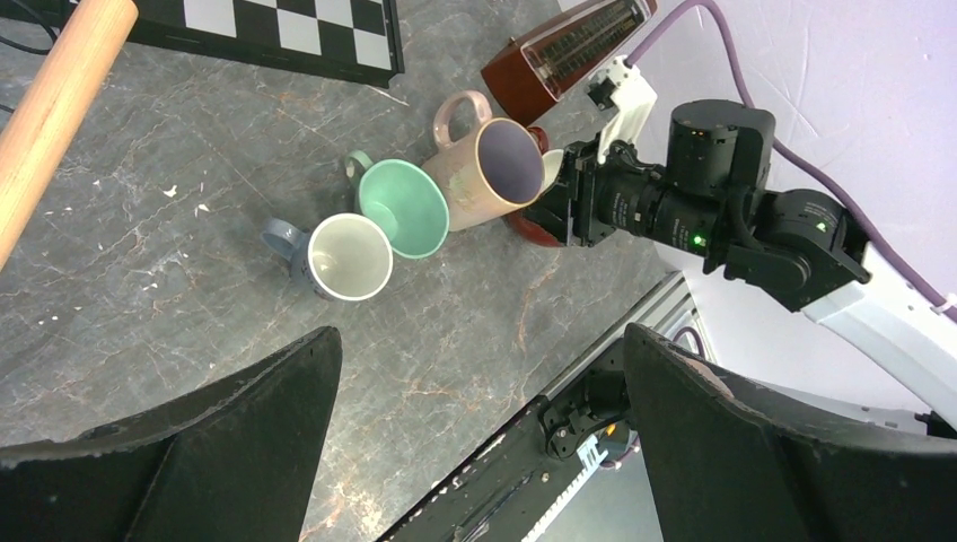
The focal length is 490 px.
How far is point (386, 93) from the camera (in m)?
0.52
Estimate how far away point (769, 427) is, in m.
0.07
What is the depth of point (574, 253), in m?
0.67
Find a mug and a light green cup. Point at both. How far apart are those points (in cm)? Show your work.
Mug: pixel (500, 164), depth ≈ 52.0 cm
Light green cup: pixel (400, 200), depth ≈ 48.9 cm
Difference across the image ≈ 11.0 cm
Depth difference = 52.0 - 48.9 = 3.1 cm
Straight-line distance = √(difference across the image² + depth difference²) = √(11.0² + 3.1²) = 11.4 cm
